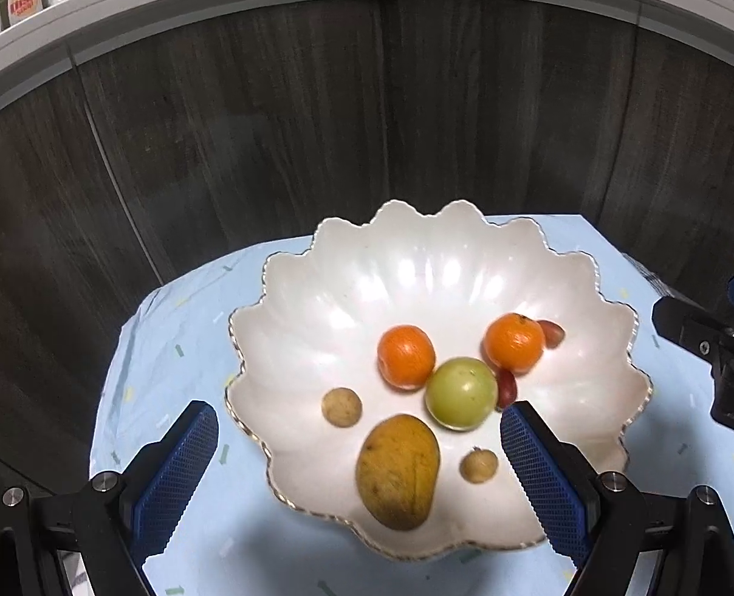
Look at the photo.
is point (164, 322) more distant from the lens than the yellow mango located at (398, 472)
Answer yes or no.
yes
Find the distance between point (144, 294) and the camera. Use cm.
42.6 centimeters.
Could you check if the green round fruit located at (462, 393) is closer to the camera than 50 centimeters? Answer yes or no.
yes
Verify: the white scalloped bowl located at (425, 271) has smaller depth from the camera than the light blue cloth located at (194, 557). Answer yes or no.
no
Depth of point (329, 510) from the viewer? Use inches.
Point (329, 510) sits about 6.4 inches away.
